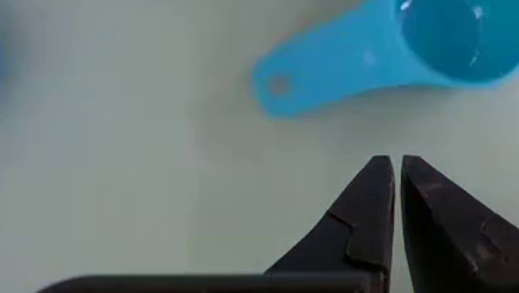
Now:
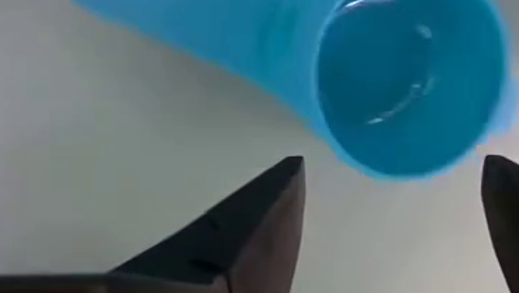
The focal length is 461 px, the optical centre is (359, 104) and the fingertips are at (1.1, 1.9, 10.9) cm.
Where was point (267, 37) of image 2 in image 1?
[375, 59]
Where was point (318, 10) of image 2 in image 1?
[386, 26]
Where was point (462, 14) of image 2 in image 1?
out of view
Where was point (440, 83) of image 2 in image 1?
[490, 6]
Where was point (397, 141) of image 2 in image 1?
[493, 53]
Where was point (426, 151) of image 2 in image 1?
[513, 47]
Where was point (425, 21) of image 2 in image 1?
out of view
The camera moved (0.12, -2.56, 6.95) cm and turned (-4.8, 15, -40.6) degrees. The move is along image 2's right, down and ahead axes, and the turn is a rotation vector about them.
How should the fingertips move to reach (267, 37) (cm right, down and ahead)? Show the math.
Match in image 1: (375, 59)
Lens distortion: small
Corrected for the turn = (375, 59) rotated by (4.8, -15, 40.6) degrees = (302, 2)
Disparity in x = 302 - 267 = 35 px
Pixels from centre = 302 - 359 = -57 px
Depth = (focal length × move right - pixels from centre × move ahead) / disparity = (461 × 0.12 - (-57) × 6.95) / 35 = (55.32 - (-396.15)) / 35 = 451.47 / 35 = 12.9 cm
Right of the camera = (x - centre x) × depth / focal length = (267 - 359) × 12.9 / 461 = -2.6 cm
Down from the camera = (y - centre y) × depth / focal length = (37 - 104) × 12.9 / 461 = -1.9 cm
From the fingertips = (right, down, depth) - fingertips = (-2.6, -1.9, 12.9) - (1.1, 1.9, 10.9) = (-3.7, -3.8, 2.0) cm
Would closing now pinch that exact spot? no
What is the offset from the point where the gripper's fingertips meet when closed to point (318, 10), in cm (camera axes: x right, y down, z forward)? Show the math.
Match in image 1: (386, 26)
Lens distortion: small
Corrected for the turn = (386, 26) rotated by (4.8, -15, 40.6) degrees = (333, -16)
Disparity in y = -16 - 10 = -26 px
Pixels from centre = -16 - 104 = -120 px
Depth = (focal length × move down - pixels from centre × move ahead) / disparity = (461 × (-2.56) - (-120) × 6.95) / (-26) = (-1180.16 - (-834)) / (-26) = -346.16 / (-26) = 13.3 cm
Right of the camera = (x - centre x) × depth / focal length = (318 - 359) × 13.3 / 461 = -1.2 cm
Down from the camera = (y - centre y) × depth / focal length = (10 - 104) × 13.3 / 461 = -2.7 cm
From the fingertips = (right, down, depth) - fingertips = (-1.2, -2.7, 13.3) - (1.1, 1.9, 10.9) = (-2.3, -4.6, 2.4) cm
Would closing now pinch that exact spot? no
